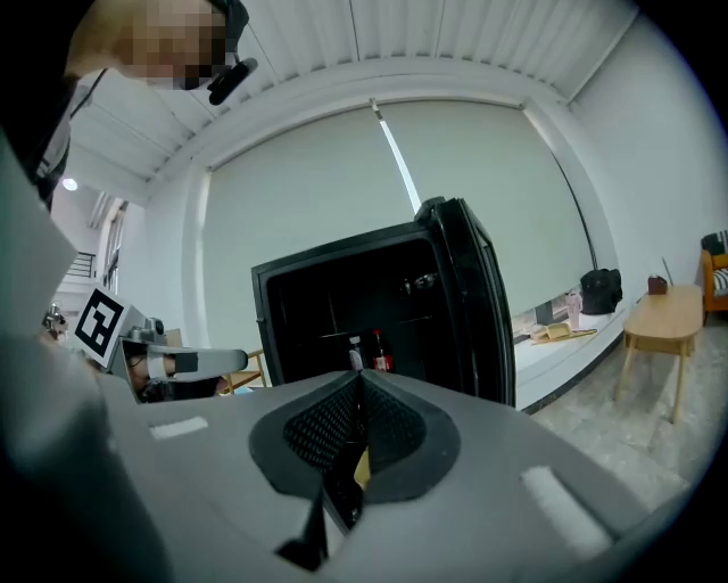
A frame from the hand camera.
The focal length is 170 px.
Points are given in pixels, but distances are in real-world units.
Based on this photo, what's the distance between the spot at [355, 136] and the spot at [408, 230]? 135.8 cm
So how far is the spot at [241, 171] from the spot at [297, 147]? 57.5 cm
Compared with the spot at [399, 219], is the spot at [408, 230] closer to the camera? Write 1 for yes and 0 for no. 1
